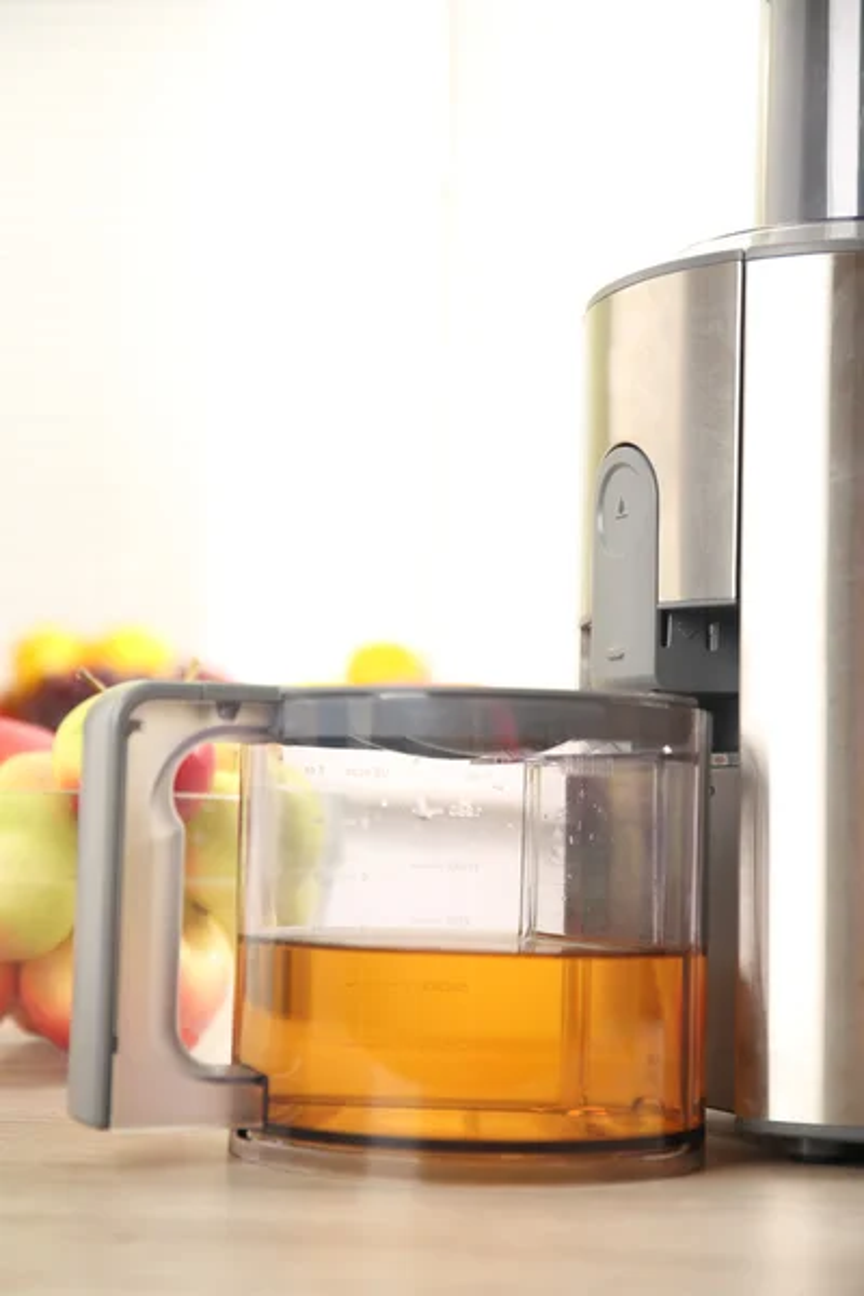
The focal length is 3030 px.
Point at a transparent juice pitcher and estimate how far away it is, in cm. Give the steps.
Position in the image: (407, 925)
Endpoints: (78, 903), (700, 942)
Apparent size = √((700 − 78)² + (942 − 903)²) = 623 px
Actual size ≈ 19.1 cm
Distance = focal length × actual size ÷ apparent size = 3030 × 19.1 ÷ 623 = 92.9 cm
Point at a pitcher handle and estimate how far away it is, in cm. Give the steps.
Position in the image: (145, 910)
Endpoints: (137, 1126), (154, 681)
Apparent size = √((154 − 137)² + (1126 − 681)²) = 445 px
Actual size ≈ 13.5 cm
Distance = focal length × actual size ÷ apparent size = 3030 × 13.5 ÷ 445 = 91.9 cm
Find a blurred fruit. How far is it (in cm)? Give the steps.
Position in the image: (191, 992)
Endpoints: (20, 1003), (232, 968)
Apparent size = √((232 − 20)² + (1003 − 968)²) = 215 px
Actual size ≈ 7.9 cm
Distance = focal length × actual size ÷ apparent size = 3030 × 7.9 ÷ 215 = 111.3 cm
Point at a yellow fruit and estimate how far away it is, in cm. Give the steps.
Position in the image: (132, 653)
Endpoints: (89, 651), (176, 659)
Apparent size = √((176 − 89)² + (659 − 651)²) = 87 px
Actual size ≈ 3.7 cm
Distance = focal length × actual size ÷ apparent size = 3030 × 3.7 ÷ 87 = 128.9 cm
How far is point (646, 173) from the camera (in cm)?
165.8
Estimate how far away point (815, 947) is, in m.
0.941
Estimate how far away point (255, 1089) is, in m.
0.934
